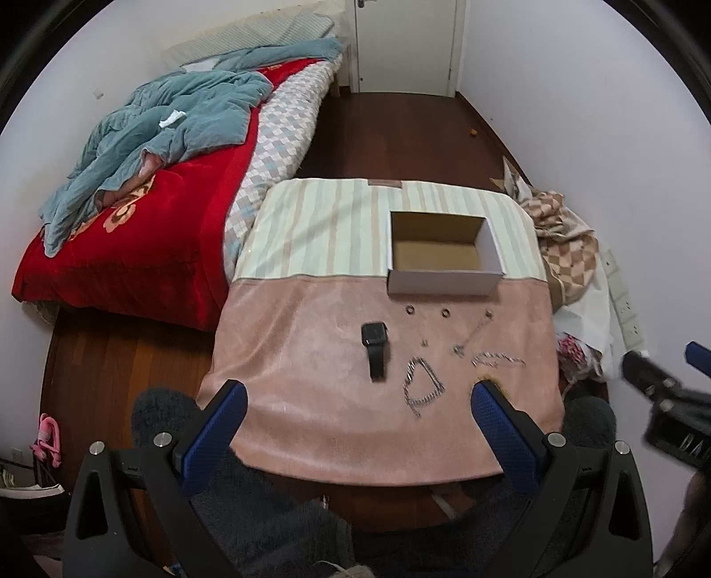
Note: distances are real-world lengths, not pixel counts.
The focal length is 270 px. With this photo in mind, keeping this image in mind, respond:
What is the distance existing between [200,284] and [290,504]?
1.549 ft

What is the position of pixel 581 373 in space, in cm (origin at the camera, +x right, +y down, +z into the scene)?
(74.0, 23.8, 65.5)

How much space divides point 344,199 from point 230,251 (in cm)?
25.3

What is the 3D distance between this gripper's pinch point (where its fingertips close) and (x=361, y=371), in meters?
0.260

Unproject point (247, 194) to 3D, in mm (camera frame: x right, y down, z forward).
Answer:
(-241, -234, 532)

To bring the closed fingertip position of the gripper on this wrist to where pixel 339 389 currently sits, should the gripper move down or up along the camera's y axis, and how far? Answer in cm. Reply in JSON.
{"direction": "down", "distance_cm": 8.8}

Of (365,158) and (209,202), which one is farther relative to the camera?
(365,158)

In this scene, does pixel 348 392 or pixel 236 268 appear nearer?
pixel 348 392

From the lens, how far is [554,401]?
33.6 cm

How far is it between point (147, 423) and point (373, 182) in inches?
25.32

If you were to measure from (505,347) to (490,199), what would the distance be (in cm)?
34.8

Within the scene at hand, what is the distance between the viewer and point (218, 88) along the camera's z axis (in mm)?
700

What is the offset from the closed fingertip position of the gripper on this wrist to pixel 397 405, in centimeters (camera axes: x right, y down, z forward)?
(5.5, 11.0, 22.8)

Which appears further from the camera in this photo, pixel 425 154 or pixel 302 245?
pixel 425 154

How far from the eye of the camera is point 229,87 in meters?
0.698

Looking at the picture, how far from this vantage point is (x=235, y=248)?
0.493m

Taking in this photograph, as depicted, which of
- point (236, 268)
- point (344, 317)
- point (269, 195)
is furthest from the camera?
point (269, 195)

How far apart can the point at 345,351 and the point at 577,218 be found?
0.985m

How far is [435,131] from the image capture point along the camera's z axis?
1516 mm

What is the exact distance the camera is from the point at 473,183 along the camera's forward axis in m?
1.257

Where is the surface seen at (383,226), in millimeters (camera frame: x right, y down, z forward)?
(49, -144, 508)

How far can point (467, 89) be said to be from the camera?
161.5 centimetres

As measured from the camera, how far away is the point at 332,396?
36.5 cm

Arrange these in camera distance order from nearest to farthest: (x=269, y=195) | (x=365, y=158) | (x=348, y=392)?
(x=348, y=392), (x=269, y=195), (x=365, y=158)

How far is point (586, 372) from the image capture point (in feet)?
2.078

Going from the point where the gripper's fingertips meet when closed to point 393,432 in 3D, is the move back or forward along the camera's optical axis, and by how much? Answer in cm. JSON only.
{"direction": "forward", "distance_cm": 20.9}

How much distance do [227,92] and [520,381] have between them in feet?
3.775
